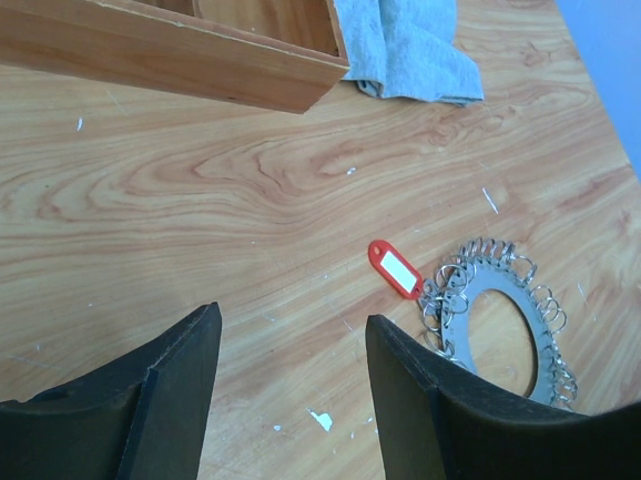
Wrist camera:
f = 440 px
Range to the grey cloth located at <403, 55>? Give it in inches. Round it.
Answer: 13in
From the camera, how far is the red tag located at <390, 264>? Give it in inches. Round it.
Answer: 11in
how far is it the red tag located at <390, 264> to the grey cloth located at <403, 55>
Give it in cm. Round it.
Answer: 16cm
